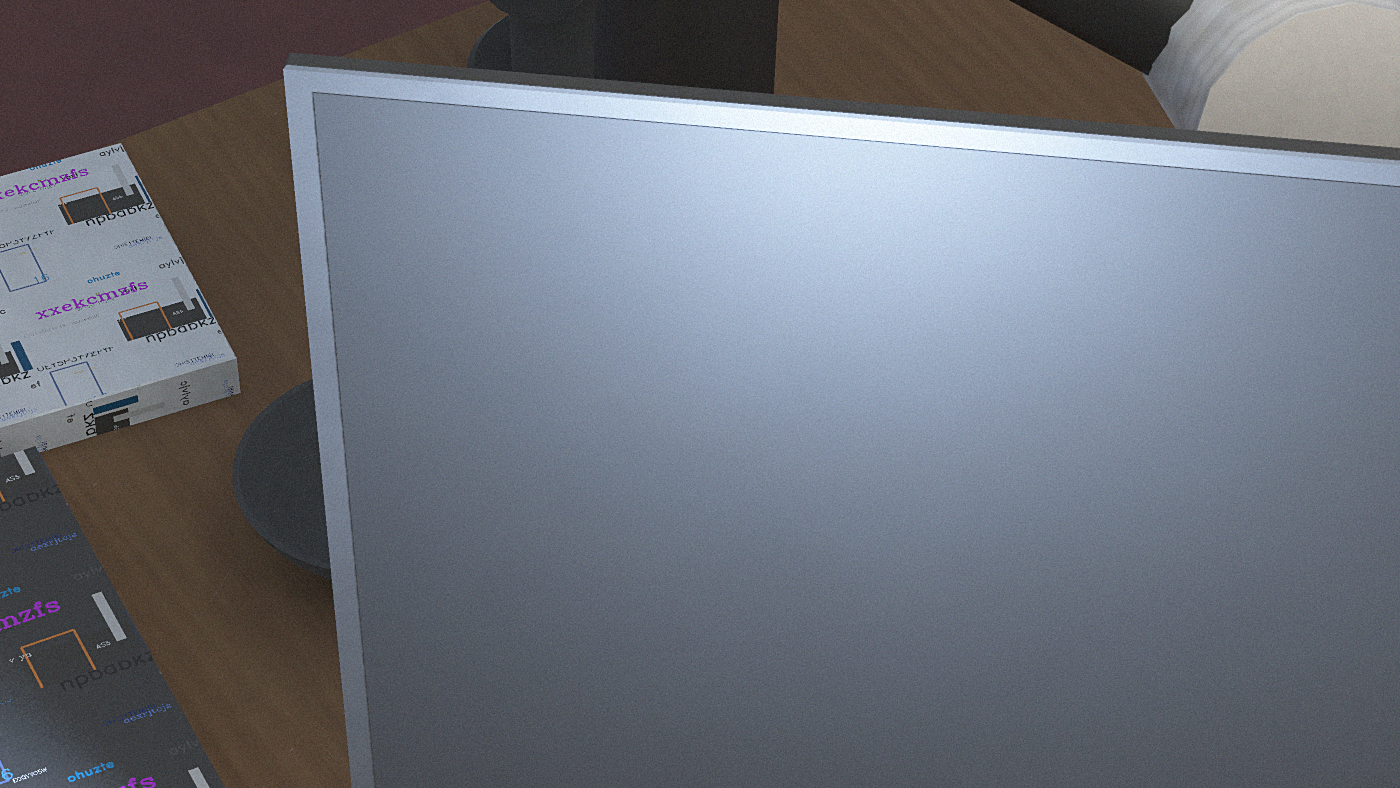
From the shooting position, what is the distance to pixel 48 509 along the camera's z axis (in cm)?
189.5

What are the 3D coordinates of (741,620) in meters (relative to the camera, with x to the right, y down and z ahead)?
(0.014, 0.076, 1.517)

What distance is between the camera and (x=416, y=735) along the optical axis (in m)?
1.58

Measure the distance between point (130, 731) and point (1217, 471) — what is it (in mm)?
547

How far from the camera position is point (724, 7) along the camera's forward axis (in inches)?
60.66

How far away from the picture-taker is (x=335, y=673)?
1868 millimetres

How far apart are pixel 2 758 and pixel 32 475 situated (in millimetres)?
162

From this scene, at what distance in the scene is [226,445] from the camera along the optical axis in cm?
196.9

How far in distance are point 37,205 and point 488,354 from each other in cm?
65.2

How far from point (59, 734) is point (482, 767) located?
27.9 centimetres

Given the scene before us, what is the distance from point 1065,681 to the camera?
1513mm

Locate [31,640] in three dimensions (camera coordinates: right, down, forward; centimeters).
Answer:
(-27.3, 10.1, 183.9)

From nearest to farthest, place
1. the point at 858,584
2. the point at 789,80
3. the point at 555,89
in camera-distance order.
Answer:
the point at 555,89, the point at 858,584, the point at 789,80

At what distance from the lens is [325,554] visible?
1913 millimetres

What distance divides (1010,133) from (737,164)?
3.37 inches

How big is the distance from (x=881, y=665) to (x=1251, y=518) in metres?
0.15

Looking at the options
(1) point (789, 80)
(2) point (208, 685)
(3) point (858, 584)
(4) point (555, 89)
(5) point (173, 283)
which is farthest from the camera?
(1) point (789, 80)

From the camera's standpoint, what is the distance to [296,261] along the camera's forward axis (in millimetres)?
2058

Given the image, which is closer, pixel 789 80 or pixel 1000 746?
pixel 1000 746

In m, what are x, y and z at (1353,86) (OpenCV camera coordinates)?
(0.215, -0.101, 1.481)

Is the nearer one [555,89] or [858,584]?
[555,89]

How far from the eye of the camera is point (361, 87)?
138.2cm

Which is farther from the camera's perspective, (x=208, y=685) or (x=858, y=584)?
(x=208, y=685)
